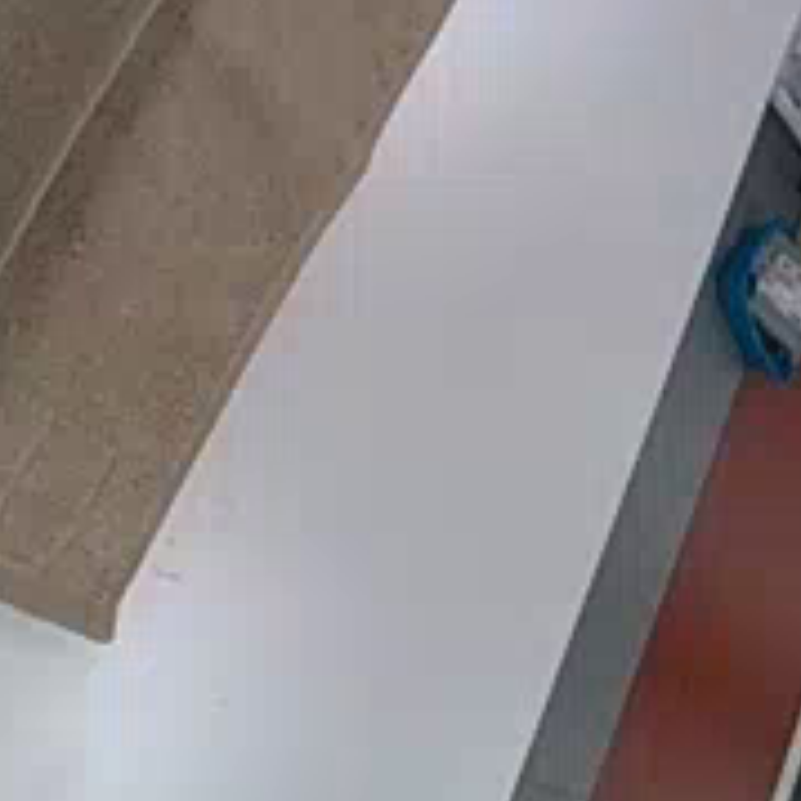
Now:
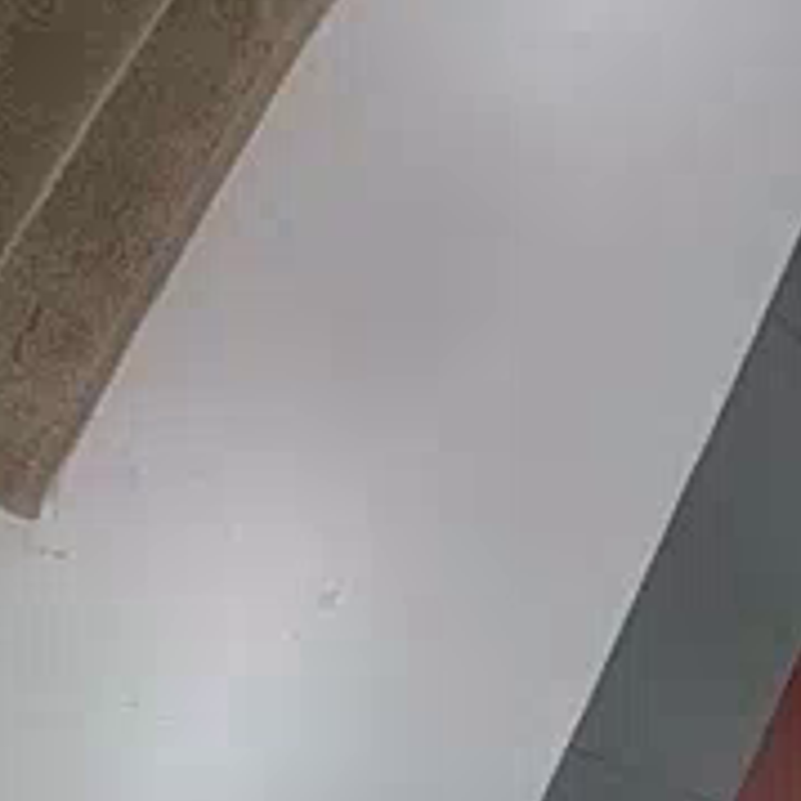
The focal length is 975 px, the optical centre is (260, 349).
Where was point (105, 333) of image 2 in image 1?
[212, 389]
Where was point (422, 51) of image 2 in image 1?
[438, 156]
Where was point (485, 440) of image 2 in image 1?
[480, 468]
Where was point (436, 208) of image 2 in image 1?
[446, 281]
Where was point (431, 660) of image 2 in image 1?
[441, 653]
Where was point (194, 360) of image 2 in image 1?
[275, 409]
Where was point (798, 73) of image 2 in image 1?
[693, 169]
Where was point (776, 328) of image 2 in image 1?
hidden
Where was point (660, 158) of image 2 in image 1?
[600, 237]
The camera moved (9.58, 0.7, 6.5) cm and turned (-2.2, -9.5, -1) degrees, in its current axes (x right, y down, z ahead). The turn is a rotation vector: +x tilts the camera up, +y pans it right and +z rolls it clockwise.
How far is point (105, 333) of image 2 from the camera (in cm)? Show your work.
In image 1: (212, 389)
Lens distortion: small
With the camera's turn undone = (212, 389) rotated by (2.2, 9.5, 1) degrees = (374, 352)
Shift in x = 374 - 105 = 269 px
Pixels from centre = 374 - 260 = 114 px
Depth = (focal length × move right - pixels from centre × move ahead) / shift = (975 × 9.58 - 114 × 6.5) / 269 = (9340.5 - 741) / 269 = 8599.5 / 269 = 32.0 cm
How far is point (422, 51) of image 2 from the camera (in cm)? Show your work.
In image 1: (438, 156)
Lens distortion: small
With the camera's turn undone = (438, 156) rotated by (2.2, 9.5, 1) degrees = (618, 112)
Shift in x = 618 - 422 = 196 px
Pixels from centre = 618 - 260 = 358 px
Depth = (focal length × move right - pixels from centre × move ahead) / shift = (975 × 9.58 - 358 × 6.5) / 196 = (9340.5 - 2327) / 196 = 7013.5 / 196 = 35.8 cm
